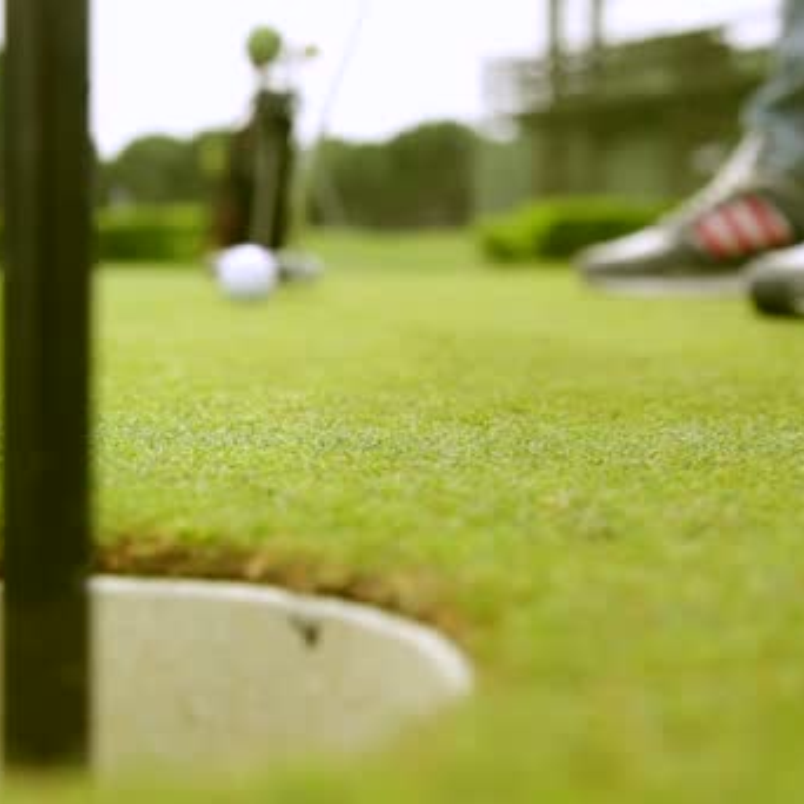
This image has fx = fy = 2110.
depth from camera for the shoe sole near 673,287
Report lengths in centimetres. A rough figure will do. 199 centimetres
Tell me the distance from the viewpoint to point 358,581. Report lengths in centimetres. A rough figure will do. 132 centimetres
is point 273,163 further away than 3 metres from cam no
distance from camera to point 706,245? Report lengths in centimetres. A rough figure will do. 196 centimetres
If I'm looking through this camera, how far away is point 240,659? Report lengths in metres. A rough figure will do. 1.33 metres
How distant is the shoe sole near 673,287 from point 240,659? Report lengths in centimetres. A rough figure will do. 83 centimetres
